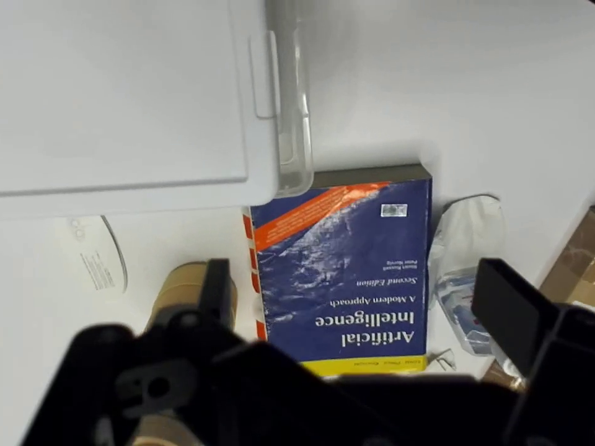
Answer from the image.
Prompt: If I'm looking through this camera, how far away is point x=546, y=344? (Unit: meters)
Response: Approximately 0.101m.

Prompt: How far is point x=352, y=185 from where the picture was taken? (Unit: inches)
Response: Approximately 18.0in.

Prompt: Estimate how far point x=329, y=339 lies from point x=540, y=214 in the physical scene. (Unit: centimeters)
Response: Approximately 27.3cm.

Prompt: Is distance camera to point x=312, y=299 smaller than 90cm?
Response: Yes.

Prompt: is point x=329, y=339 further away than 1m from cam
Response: No.

